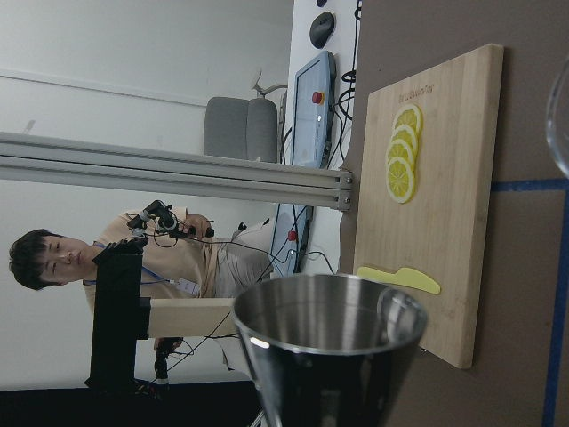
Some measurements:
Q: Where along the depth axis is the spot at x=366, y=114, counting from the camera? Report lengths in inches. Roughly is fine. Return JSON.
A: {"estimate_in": 25}
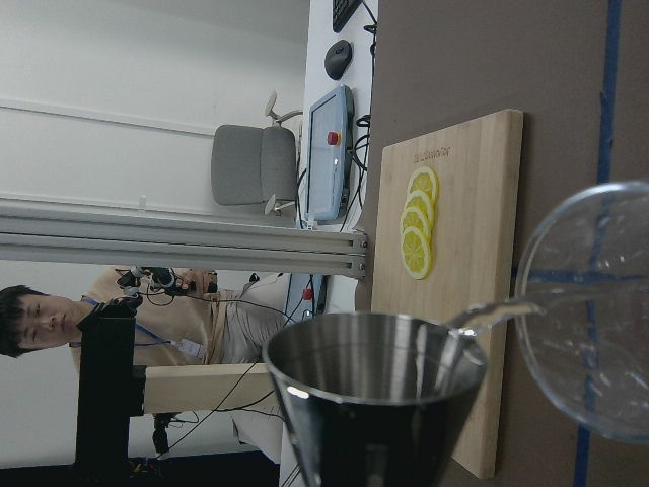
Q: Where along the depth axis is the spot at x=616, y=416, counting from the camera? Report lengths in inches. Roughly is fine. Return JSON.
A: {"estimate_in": 5}
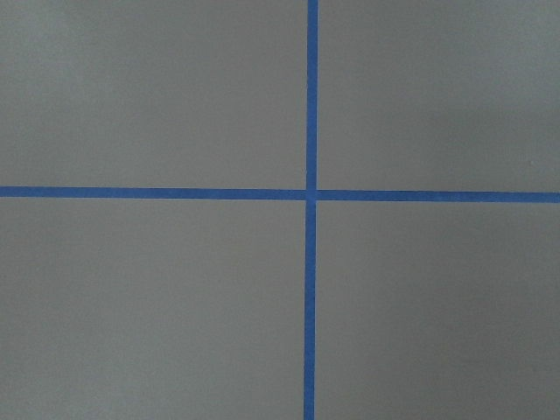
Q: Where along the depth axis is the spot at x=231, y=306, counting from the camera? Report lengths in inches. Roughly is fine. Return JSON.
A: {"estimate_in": 15}
